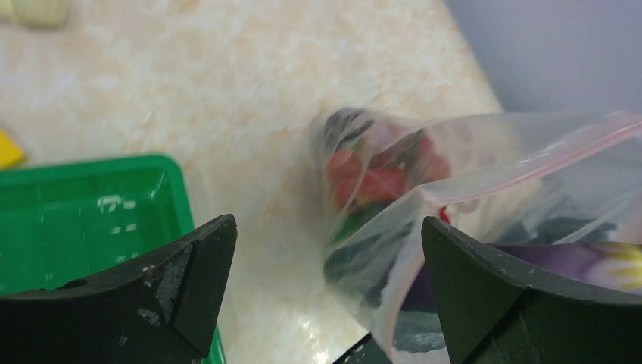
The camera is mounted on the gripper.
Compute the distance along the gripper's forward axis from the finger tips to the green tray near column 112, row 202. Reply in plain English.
Estimated 0.091 m.
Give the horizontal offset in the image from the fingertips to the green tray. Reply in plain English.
It comes to 0.191 m left.
